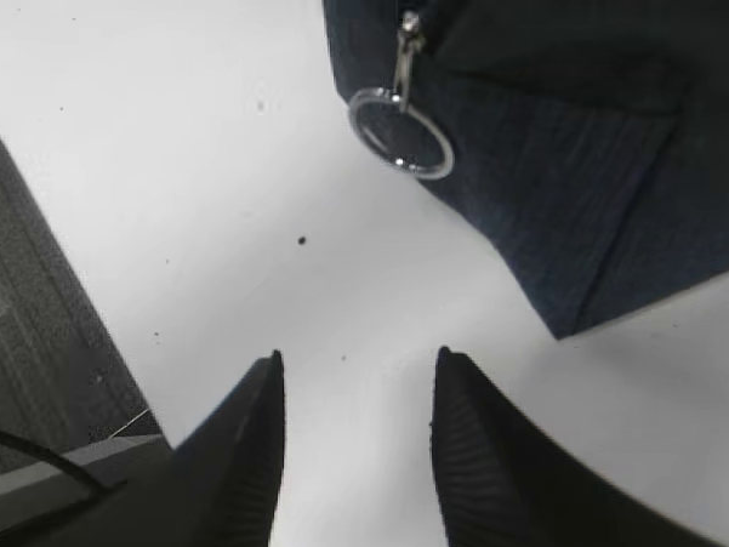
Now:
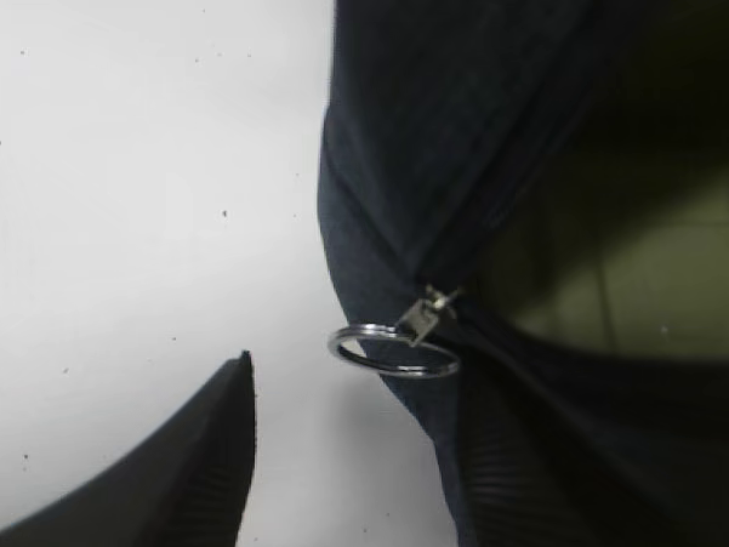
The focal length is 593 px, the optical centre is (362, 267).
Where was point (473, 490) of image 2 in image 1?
on the gripper
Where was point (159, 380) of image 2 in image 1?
[257, 252]
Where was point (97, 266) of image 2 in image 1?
[180, 181]
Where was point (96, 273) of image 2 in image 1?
[181, 187]
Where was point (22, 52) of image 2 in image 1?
[66, 36]
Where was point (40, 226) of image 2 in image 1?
[124, 164]
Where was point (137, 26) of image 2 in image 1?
out of view
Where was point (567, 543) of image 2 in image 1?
on the gripper
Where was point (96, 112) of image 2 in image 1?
[141, 63]
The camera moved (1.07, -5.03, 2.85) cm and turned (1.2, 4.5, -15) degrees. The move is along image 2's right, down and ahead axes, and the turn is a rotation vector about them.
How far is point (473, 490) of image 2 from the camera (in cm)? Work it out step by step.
In image 1: it moves with the camera, so can't triangulate
Estimated depth ≈ 11.1 cm
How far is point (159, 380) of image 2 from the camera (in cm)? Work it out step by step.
In image 1: (257, 252)
Lens distortion: small
With the camera's turn undone = (257, 252) rotated by (-1.2, -4.5, 15) degrees = (215, 231)
Parallax in y = 231 - 380 = -149 px
Pixels from centre = 231 - 267 = -36 px
Depth = (focal length · move down - pixels from centre · move ahead) / parallax = (593 · (-5.03) - (-36) · 2.85) / (-149) = (-2982.79 - (-102.6)) / (-149) = -2880.19 / (-149) = 19.3 cm
